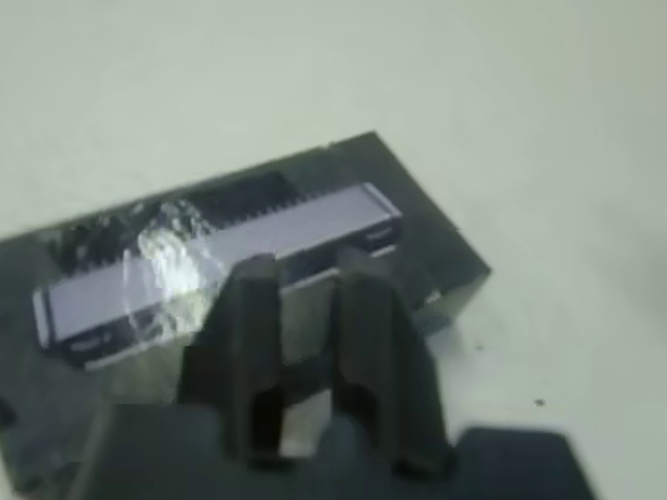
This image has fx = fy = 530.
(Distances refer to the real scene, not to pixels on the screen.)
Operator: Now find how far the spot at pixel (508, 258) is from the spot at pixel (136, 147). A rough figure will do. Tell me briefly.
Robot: Looks like 0.11 meters.
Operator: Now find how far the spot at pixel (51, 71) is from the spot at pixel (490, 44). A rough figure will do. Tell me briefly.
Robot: Looks like 0.16 meters.
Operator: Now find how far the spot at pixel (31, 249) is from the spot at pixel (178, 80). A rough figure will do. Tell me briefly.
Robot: Looks like 0.08 meters.
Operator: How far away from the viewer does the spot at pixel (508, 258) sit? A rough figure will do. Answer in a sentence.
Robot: That's 0.16 meters.
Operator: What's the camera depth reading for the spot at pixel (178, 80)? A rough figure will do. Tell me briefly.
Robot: Somewhere near 0.17 meters.
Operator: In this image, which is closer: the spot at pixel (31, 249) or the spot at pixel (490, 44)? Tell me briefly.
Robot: Should be the spot at pixel (31, 249).
